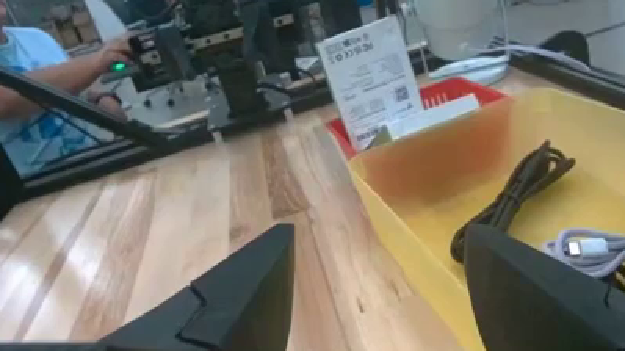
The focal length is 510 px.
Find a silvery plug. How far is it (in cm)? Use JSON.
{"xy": [591, 246], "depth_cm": 28.6}
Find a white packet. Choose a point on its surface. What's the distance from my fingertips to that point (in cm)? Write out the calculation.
Where the fingertips would meet: pixel (383, 241), depth ≈ 10.9 cm
White packet: pixel (370, 80), depth ≈ 50.1 cm
Ahead = object depth - fingertip depth = 50.1 - 10.9 = 39.2 cm
Right of the fingertips ≈ 2.5 cm
Down from the fingertips ≈ -9.2 cm
Total distance = √(ahead² + right² + down²) = √(39.2² + 2.5² + (-9.2)²) = 40.3 cm
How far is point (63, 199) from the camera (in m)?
0.689
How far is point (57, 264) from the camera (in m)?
0.524
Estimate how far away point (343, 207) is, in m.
0.472
